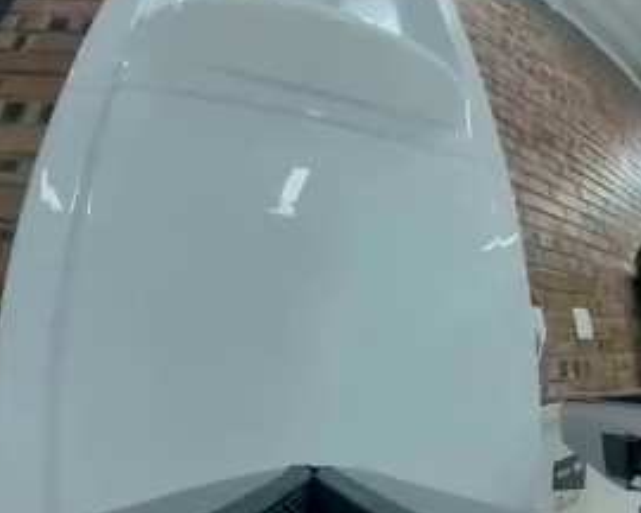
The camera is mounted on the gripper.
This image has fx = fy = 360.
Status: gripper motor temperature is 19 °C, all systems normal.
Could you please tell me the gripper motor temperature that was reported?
It is 19 °C.
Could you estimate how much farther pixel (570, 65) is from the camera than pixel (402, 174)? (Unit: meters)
1.339 m
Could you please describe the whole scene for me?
A large, glossy, pale surface fills most of the view, with bright reflections of light on it. Brickwork can be seen on both sides, and a few partly visible items sit at the lower right. Dark, pointed parts, probably the gripper's, show at the bottom edge.
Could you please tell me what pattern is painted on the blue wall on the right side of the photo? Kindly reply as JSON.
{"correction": "The wall on the right is not painted blue; it is made of reddish-brown bricks."}
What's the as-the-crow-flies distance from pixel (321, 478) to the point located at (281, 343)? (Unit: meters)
0.086 m
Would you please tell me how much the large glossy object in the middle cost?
I'm sorry, but its price can't be told from the photo.
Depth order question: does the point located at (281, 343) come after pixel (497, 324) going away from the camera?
no
